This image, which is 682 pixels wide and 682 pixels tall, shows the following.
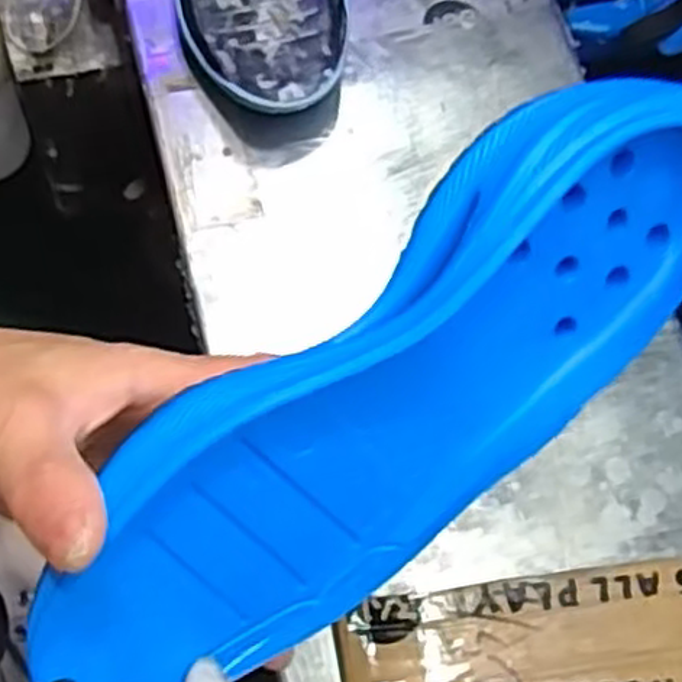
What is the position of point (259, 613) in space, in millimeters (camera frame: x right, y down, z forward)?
(-27, 90, 310)

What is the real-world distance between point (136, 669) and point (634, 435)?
0.932 ft

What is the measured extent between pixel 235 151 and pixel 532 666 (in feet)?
0.98

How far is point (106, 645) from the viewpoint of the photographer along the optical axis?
280 millimetres

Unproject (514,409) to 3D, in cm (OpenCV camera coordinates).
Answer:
(5.6, 2.2, 31.2)

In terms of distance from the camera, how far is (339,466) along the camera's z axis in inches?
11.84

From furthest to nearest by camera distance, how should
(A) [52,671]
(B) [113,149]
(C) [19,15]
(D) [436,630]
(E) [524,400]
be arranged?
(B) [113,149]
(C) [19,15]
(D) [436,630]
(E) [524,400]
(A) [52,671]

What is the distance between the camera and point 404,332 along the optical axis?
0.897 feet

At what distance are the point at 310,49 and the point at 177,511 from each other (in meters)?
0.33

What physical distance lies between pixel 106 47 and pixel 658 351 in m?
0.38

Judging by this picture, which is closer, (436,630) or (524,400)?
(524,400)

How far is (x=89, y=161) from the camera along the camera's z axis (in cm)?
68.0

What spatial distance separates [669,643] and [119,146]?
46.8 cm

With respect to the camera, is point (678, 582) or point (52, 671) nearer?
point (52, 671)

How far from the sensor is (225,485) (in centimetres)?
28.0

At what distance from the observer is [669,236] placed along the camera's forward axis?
313mm

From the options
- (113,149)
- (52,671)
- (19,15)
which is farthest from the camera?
(113,149)

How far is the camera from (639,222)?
30.8 cm

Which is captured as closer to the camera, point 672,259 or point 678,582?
point 672,259

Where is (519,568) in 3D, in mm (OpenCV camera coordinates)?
(83, 106, 443)

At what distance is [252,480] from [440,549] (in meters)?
0.18

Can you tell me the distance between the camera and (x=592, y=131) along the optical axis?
278mm

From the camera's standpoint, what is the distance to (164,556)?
279 millimetres
